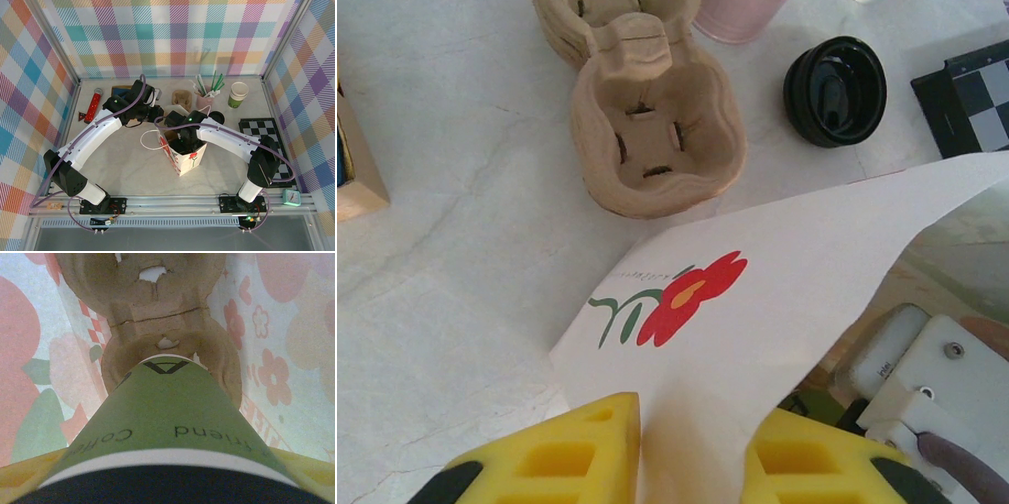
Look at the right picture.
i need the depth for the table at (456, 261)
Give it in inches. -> It's roughly 11.8 in from the lens.
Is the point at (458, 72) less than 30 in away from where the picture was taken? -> yep
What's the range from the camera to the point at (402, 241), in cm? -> I'd say 29.2 cm.
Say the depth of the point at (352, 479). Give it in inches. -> Looks like 10.5 in.
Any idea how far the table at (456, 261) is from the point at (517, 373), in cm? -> 9.0 cm
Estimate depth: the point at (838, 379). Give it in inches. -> Approximately 6.0 in.
